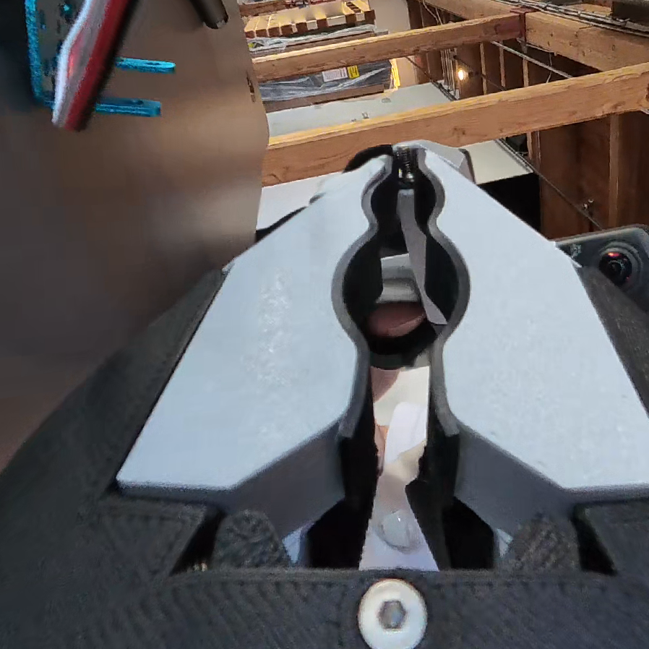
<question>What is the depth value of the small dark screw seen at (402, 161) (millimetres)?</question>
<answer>128 millimetres, roughly.</answer>
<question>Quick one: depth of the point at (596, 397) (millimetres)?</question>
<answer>Maybe 73 millimetres.</answer>
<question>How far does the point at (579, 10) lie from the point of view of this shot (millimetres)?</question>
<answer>It's 3642 millimetres away.</answer>
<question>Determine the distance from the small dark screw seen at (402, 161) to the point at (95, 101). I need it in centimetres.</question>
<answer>About 7.5 centimetres, straight-line.</answer>
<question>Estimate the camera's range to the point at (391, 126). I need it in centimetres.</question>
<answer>That's 245.8 centimetres.</answer>
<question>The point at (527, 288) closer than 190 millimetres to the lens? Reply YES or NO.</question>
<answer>YES</answer>
